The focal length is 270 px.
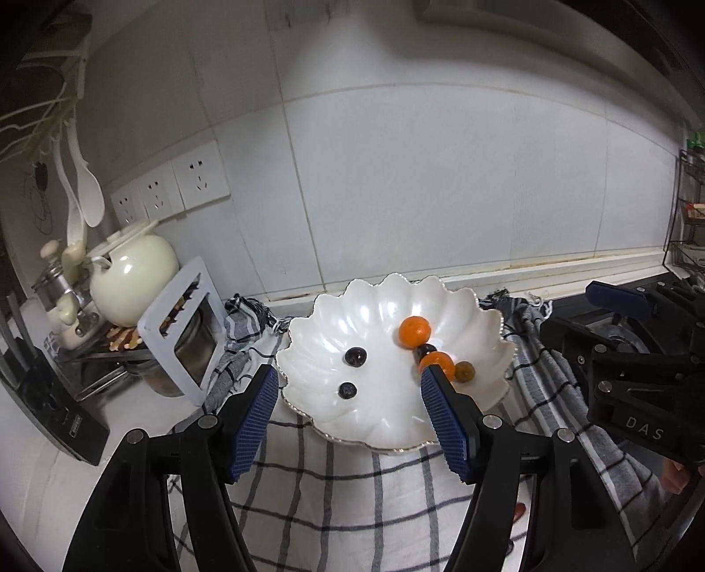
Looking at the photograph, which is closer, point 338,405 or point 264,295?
point 338,405

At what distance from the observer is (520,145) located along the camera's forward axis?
311 mm

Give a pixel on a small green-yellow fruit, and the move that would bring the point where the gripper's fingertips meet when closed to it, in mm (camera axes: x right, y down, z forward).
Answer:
(464, 372), offset (140, 55, 169)

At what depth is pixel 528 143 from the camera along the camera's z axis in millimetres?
306

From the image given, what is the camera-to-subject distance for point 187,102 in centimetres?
26.8

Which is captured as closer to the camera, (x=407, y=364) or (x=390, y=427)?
(x=390, y=427)

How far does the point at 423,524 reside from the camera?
185 mm

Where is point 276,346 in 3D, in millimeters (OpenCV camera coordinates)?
(-122, 80, 435)

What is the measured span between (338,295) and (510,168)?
1.182ft

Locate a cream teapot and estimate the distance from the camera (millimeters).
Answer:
[131,273], 274 millimeters

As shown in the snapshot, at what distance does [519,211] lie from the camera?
1.233ft

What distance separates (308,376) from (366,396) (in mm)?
77

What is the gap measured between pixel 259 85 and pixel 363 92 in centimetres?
14.3

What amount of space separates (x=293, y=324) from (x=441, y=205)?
0.279 metres

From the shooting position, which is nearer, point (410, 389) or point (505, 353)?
point (505, 353)

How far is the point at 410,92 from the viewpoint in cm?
28.1

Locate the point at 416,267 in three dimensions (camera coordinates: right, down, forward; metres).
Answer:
(0.113, -0.052, 0.441)

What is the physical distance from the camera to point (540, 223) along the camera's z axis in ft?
1.264

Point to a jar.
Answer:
(185, 334)

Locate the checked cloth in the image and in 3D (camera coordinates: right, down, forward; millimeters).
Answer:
[343, 492], at (-6, 201, 229)

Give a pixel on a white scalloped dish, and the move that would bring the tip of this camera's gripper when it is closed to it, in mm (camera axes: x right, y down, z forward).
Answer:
(374, 308), offset (39, -20, 291)

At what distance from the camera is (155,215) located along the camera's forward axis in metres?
0.363
